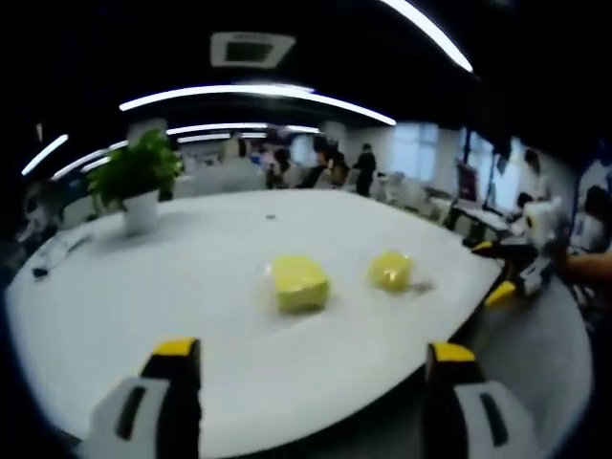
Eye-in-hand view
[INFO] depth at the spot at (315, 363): 19.1 centimetres.
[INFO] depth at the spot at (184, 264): 33.9 centimetres.
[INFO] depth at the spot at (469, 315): 25.8 centimetres.
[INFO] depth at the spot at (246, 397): 14.3 centimetres.
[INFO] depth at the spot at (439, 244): 56.3 centimetres.
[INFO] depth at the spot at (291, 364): 18.6 centimetres.
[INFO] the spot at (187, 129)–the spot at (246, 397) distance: 640.1 centimetres.
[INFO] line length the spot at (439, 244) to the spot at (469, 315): 36.0 centimetres.
